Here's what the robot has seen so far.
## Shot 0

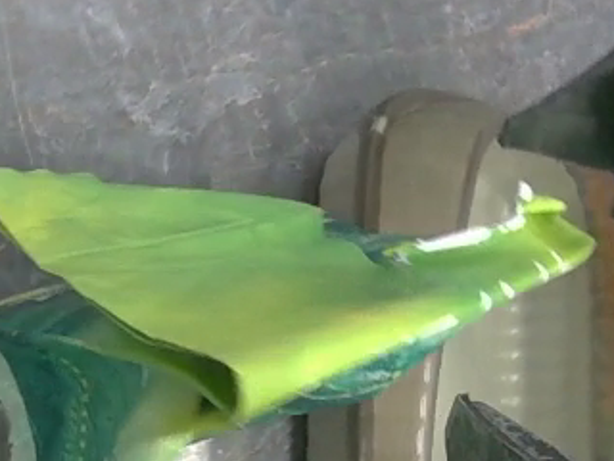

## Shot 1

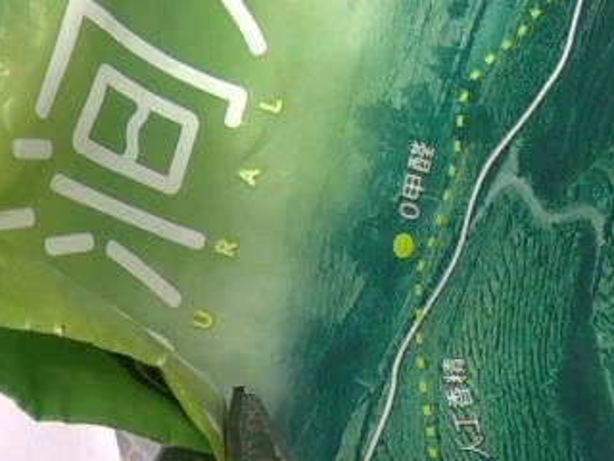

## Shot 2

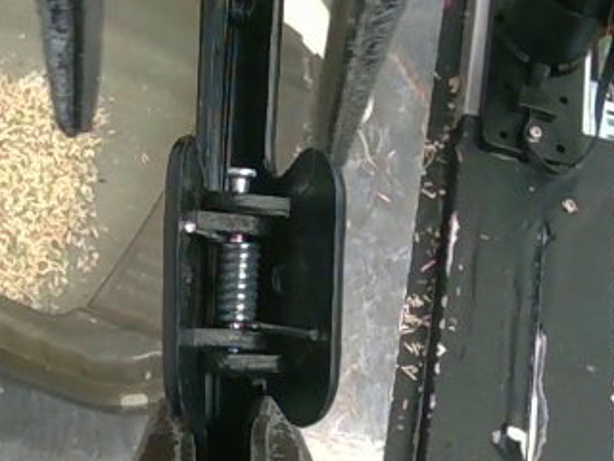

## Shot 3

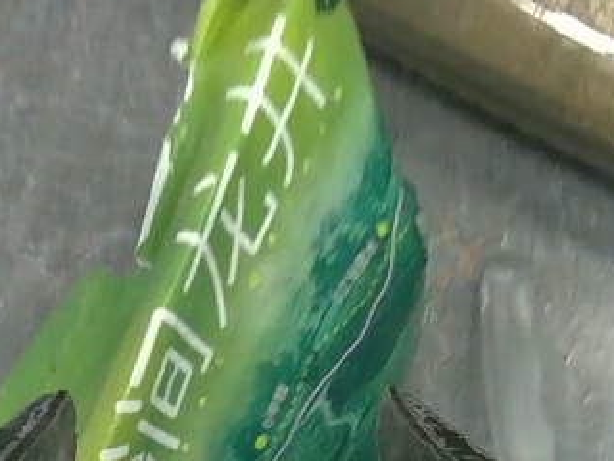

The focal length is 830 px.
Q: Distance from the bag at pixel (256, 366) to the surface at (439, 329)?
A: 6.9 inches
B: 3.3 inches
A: A
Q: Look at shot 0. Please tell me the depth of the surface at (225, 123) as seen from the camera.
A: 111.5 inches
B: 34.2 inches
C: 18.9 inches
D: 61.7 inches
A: C
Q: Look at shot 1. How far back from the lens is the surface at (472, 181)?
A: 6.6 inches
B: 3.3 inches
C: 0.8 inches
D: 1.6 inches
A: A
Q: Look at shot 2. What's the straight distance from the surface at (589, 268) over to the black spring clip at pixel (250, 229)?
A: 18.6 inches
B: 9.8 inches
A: A
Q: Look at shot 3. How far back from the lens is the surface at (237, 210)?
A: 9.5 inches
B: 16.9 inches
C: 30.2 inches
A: A
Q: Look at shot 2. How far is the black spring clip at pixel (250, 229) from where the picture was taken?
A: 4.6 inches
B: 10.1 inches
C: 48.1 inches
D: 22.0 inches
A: A
